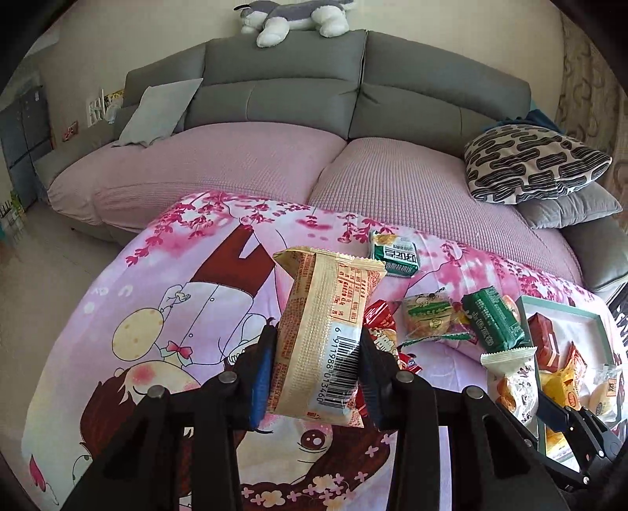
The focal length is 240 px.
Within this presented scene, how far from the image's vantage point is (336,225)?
1.136ft

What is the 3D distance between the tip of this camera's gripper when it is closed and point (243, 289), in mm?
134

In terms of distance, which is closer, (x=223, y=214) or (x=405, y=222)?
(x=223, y=214)

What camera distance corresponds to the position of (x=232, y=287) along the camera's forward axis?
0.798 feet

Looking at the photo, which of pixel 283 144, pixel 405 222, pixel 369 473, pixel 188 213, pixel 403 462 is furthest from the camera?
pixel 283 144

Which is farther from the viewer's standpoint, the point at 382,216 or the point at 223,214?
the point at 382,216

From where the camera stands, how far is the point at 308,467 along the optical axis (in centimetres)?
14.2

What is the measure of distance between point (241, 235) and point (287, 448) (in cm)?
25.2

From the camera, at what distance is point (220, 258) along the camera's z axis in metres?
0.271

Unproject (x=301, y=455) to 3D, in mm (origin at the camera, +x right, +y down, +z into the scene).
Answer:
(-9, 146, 150)

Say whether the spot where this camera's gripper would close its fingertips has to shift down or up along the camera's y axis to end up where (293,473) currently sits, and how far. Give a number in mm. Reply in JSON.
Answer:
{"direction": "down", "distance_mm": 122}

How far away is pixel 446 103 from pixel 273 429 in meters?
1.056

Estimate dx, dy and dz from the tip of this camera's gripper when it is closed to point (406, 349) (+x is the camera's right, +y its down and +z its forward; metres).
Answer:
(0.092, 0.043, 0.086)

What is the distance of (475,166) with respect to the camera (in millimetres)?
449

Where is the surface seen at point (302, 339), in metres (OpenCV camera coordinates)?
(-0.004, 0.028, 0.097)

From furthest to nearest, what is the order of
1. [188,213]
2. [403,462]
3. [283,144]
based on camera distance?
1. [283,144]
2. [188,213]
3. [403,462]

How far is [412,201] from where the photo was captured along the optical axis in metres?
0.410

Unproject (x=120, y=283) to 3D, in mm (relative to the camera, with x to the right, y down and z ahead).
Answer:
(-241, 17, 231)

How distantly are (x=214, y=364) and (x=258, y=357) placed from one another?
0.440ft

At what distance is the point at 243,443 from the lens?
0.153 meters

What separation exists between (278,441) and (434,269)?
0.273 meters

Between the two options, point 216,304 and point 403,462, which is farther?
point 216,304

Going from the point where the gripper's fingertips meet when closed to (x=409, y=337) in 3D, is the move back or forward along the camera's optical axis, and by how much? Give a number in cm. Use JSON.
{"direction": "forward", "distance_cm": 9.5}

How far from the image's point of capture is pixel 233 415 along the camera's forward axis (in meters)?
0.062

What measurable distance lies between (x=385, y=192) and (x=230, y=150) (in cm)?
43.9

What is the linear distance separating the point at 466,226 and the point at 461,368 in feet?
0.959

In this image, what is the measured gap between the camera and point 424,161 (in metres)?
0.564
